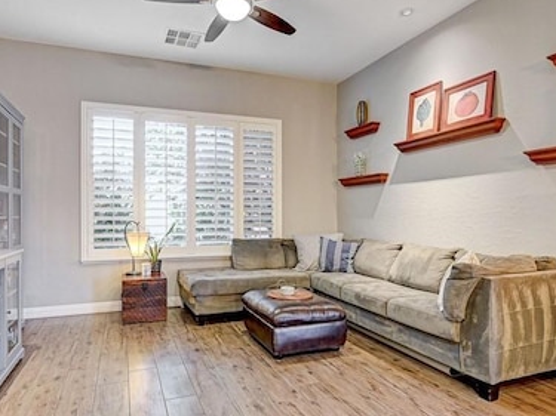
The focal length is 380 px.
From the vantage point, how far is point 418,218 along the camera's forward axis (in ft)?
14.7

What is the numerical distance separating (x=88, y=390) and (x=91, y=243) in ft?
7.65

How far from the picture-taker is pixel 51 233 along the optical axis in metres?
4.47

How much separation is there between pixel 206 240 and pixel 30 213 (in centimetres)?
214

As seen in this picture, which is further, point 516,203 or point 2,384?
point 516,203

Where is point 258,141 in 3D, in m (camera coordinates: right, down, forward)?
(-0.30, -0.97, 5.57)

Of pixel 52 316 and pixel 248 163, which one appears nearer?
pixel 52 316

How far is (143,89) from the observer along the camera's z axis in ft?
16.1

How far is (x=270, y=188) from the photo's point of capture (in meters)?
5.63

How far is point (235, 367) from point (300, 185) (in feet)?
10.8

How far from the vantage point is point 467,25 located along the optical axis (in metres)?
3.88

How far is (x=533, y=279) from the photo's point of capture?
279 centimetres

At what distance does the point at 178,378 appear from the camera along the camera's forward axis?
9.51 ft

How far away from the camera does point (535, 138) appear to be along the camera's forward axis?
329 cm

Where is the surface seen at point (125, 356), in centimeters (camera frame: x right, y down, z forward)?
(-136, 131, 332)

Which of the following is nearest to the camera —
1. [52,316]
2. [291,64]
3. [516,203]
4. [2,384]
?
[2,384]

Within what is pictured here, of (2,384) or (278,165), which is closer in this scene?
(2,384)

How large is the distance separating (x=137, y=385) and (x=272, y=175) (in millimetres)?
3516

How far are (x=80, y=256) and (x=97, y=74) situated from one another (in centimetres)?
228

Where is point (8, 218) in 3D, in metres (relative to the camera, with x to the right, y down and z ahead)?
(-2.58, 0.10, 3.53)

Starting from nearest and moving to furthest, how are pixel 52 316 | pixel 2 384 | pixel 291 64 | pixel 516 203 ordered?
pixel 2 384 < pixel 516 203 < pixel 52 316 < pixel 291 64

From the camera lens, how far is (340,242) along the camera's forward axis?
514 cm

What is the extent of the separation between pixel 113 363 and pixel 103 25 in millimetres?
3427
